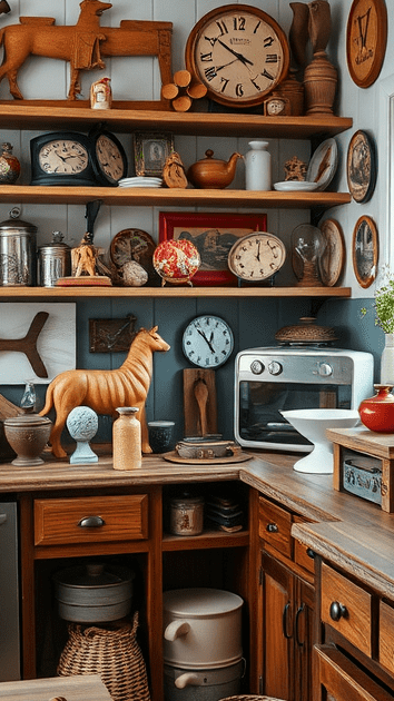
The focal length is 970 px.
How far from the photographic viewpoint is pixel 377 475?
245cm

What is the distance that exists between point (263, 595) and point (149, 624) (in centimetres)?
41

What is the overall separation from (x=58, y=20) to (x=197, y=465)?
5.87 feet

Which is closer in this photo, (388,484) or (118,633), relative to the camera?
(388,484)

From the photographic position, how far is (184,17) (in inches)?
152

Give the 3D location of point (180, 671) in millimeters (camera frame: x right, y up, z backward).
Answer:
(-55, -1103, -3324)

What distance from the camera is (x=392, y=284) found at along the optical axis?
3.15m

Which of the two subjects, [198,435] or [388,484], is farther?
[198,435]

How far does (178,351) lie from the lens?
3.91 meters

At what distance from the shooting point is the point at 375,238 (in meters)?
3.47

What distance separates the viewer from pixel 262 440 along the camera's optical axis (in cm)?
356

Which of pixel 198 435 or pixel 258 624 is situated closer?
pixel 258 624

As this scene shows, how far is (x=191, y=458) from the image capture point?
3376 mm

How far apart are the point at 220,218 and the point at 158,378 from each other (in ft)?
2.25

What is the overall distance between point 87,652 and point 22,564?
37 centimetres

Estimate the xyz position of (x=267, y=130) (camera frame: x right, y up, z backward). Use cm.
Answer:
(28, 86, -381)

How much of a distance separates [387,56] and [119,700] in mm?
2351

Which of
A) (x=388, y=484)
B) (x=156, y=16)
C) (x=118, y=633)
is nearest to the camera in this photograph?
(x=388, y=484)

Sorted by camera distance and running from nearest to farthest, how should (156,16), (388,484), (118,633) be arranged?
(388,484), (118,633), (156,16)

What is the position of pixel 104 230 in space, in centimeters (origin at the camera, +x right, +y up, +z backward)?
(-36, 47, -382)

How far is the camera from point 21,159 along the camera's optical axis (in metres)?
3.75

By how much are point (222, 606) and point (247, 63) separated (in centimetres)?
206

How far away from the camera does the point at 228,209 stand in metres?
3.94
